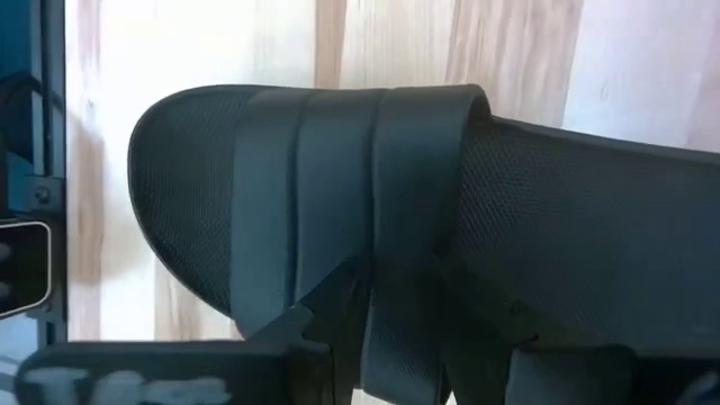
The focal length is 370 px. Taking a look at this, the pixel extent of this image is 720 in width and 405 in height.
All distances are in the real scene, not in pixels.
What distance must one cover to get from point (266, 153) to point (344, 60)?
0.06 metres

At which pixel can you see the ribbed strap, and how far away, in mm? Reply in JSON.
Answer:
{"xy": [338, 190], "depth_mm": 110}

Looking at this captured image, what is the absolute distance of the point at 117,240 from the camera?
0.18m

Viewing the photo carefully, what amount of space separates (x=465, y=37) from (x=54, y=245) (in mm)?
219

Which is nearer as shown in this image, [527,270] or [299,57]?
[527,270]

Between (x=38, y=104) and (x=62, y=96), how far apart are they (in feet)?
0.05

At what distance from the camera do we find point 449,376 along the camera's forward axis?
86 millimetres

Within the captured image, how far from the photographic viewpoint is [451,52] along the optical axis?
144 millimetres

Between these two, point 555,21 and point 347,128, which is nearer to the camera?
point 347,128

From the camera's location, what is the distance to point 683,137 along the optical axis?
131 millimetres

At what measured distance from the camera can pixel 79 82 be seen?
7.02 inches

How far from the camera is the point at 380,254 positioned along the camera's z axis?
4.27 inches

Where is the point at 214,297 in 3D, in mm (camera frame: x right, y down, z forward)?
(-57, 36, 141)

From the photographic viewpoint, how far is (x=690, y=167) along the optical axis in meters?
0.11

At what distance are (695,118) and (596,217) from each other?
0.06m

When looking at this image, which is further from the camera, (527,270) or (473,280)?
(527,270)

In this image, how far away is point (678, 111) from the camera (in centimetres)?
13.0

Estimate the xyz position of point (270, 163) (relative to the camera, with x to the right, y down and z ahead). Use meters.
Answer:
(-0.028, -0.012, 0.112)
